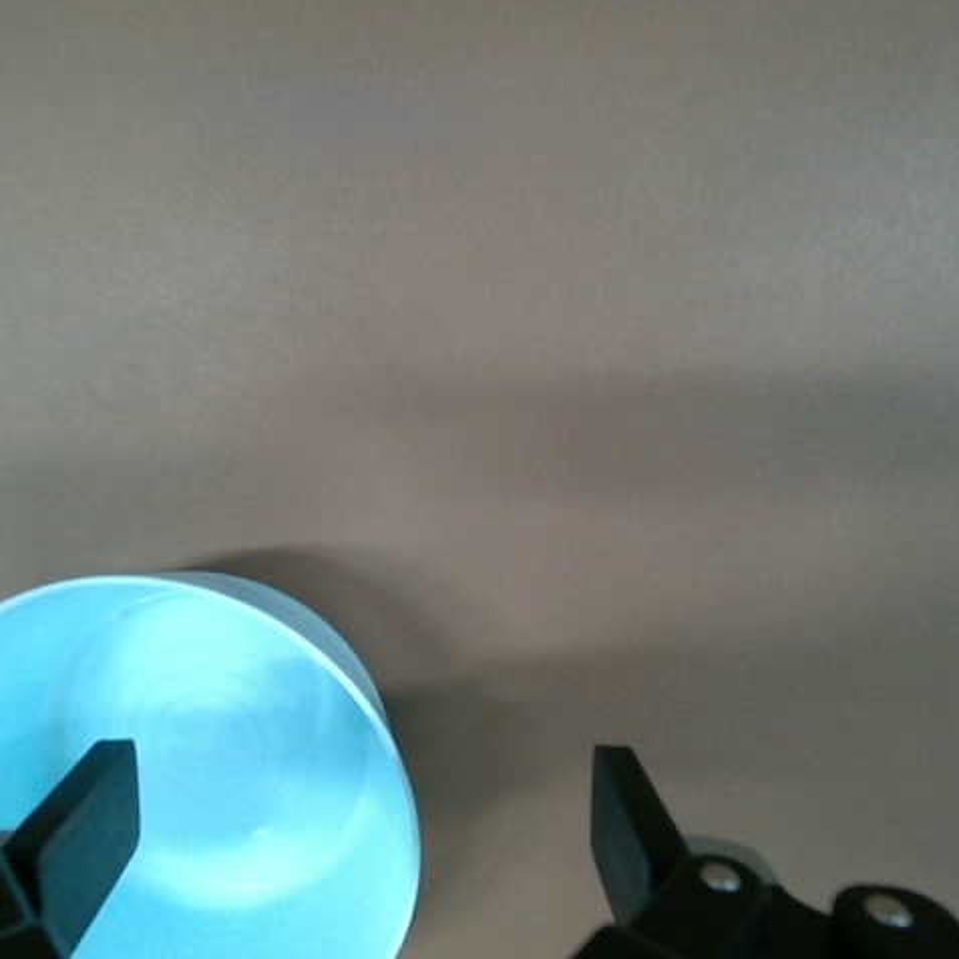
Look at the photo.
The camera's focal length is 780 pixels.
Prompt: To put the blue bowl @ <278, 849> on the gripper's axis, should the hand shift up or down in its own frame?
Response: Down.

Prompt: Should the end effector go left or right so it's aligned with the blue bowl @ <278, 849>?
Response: Left.

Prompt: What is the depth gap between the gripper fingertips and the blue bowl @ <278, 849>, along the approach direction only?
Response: 0.04 m.

